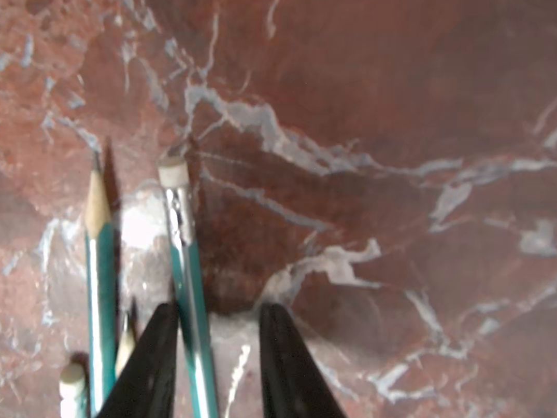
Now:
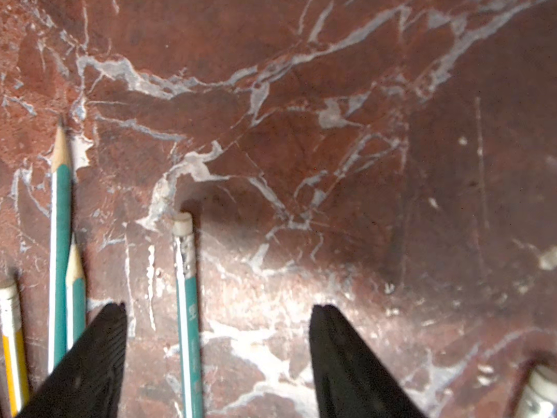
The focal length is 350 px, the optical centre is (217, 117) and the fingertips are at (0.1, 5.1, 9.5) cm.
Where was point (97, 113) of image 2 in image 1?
[203, 170]
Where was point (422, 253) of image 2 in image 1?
out of view
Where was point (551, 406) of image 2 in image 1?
out of view
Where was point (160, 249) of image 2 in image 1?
[258, 350]
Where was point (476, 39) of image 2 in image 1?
out of view
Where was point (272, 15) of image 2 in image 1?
[506, 100]
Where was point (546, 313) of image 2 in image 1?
out of view
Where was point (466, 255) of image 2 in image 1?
out of view
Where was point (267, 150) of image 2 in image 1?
[441, 263]
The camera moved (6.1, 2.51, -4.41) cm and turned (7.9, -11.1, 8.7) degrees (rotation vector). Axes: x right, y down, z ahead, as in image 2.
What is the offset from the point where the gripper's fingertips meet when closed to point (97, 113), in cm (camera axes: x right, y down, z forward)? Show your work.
Same point in image 1: (203, 170)
Lens distortion: small
With the camera's turn undone = (203, 170) rotated by (-7.9, 11.1, -8.7) degrees = (284, 218)
Shift in x = 284 - 97 = 187 px
Pixels from centre = 284 - 217 = 67 px
Depth = (focal length * move right - pixels from centre * move ahead) / shift = (350 * 6.1 - 67 * (-4.41)) / 187 = (2135 - (-295.47)) / 187 = 2430.47 / 187 = 13.0 cm
Right of the camera = (x - centre x) * depth / focal length = (97 - 217) * 13.0 / 350 = -4.5 cm
Down from the camera = (y - centre y) * depth / focal length = (113 - 117) * 13.0 / 350 = -0.1 cm
From the fingertips = (right, down, depth) - fingertips = (-4.5, -0.1, 13.0) - (0.1, 5.1, 9.5) = (-4.6, -5.2, 3.5) cm
Would closing now pinch that exact spot? no
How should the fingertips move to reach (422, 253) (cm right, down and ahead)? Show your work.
Same point in image 1: out of view, so can't triangulate
Depth by eye ~ 10.5 cm
Right of the camera ~ 6.1 cm
Down from the camera ~ 3.8 cm
From the fingertips = (right, down, depth) - fingertips = (6.1, 3.8, 10.5) - (0.1, 5.1, 9.5) = (6.0, -1.3, 1.0) cm
Would closing now pinch that exact spot? no
